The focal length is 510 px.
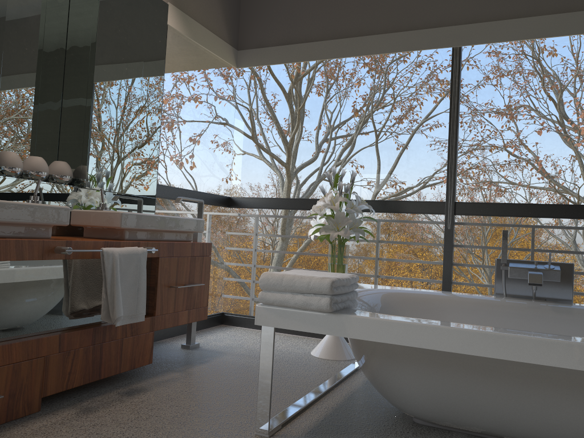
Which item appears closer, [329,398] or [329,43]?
[329,398]

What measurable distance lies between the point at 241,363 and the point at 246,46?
8.66ft

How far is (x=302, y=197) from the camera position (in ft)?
60.2

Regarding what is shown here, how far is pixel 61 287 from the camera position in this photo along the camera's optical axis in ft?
7.28

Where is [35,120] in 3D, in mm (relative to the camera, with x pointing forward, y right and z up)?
(2792, -1419, 515)

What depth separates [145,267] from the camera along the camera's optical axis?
2.52 meters

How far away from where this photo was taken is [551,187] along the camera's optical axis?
18.5m

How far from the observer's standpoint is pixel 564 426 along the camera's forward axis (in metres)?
1.82

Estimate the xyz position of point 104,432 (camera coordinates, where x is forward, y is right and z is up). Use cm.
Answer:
(191, -71, -83)

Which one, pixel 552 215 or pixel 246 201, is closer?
pixel 552 215

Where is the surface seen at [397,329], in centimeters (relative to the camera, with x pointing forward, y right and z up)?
(177, 37, -41)

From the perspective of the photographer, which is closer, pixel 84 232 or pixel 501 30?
pixel 84 232

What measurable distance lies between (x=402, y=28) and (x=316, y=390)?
2665 millimetres

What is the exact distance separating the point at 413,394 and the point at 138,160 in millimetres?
2181

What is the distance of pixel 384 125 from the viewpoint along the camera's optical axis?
52.1 feet

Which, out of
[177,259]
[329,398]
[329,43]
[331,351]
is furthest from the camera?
[329,43]

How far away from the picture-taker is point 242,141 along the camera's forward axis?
6.94m

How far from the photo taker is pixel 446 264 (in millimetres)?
3535

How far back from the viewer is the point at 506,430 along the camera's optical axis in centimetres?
195

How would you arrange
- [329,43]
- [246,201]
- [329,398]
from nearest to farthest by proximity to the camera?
[329,398]
[329,43]
[246,201]

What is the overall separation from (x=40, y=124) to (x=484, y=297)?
2.64 meters

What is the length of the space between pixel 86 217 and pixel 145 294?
536mm

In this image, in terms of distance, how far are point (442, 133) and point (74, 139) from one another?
393cm
